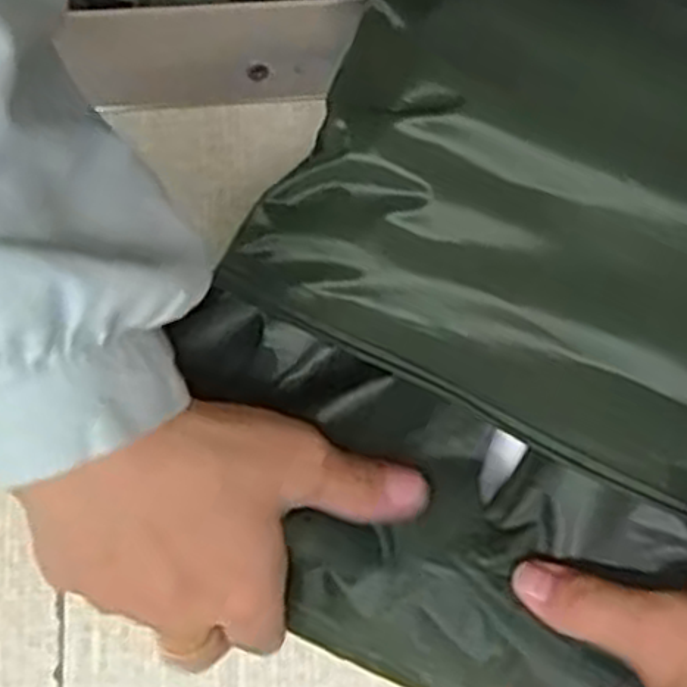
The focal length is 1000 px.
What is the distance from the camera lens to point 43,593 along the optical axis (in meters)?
0.43

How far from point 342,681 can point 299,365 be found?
14.5 cm

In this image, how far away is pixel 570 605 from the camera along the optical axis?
1.040ft

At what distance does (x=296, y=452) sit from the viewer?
311 mm

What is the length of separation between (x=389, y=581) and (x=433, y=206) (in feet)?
0.42

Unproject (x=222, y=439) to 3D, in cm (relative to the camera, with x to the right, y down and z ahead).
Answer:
(-3.3, 2.6, 29.8)

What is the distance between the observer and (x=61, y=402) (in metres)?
0.26

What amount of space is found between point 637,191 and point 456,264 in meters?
0.07

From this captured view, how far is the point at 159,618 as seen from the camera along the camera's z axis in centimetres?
31.8

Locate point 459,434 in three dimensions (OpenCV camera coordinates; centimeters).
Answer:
(4.4, 3.3, 36.7)

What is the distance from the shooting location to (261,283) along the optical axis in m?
0.34

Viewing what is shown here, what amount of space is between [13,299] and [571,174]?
17.7cm

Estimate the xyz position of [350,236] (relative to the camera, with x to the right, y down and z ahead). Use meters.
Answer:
(0.003, -0.036, 0.331)

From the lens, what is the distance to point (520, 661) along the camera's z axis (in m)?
0.33

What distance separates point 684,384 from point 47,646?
10.68 inches

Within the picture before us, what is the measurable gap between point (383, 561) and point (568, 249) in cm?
12.3

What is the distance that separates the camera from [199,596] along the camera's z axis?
12.18 inches

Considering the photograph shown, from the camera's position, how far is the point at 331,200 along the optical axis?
13.25 inches
